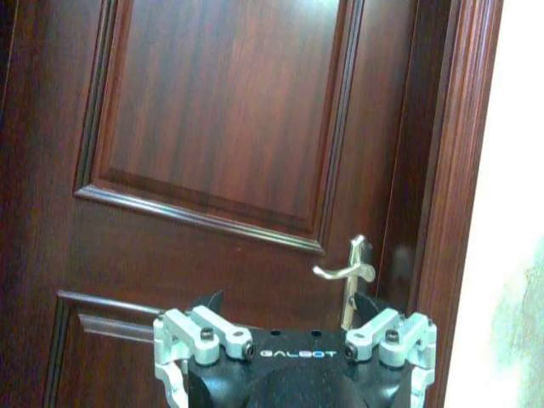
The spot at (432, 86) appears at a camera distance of 48.5 cm.
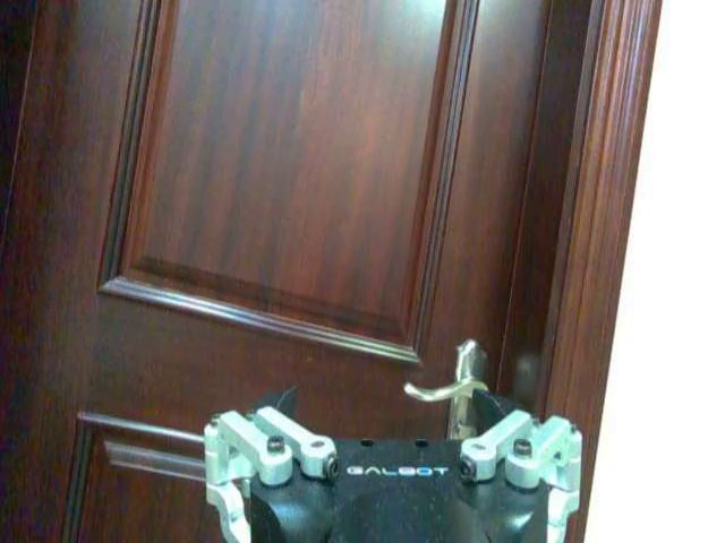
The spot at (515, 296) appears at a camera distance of 53.2 cm.
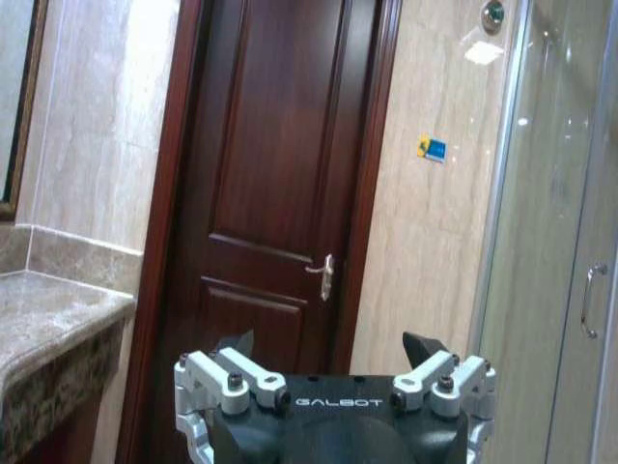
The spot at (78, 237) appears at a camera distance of 111.4 cm.
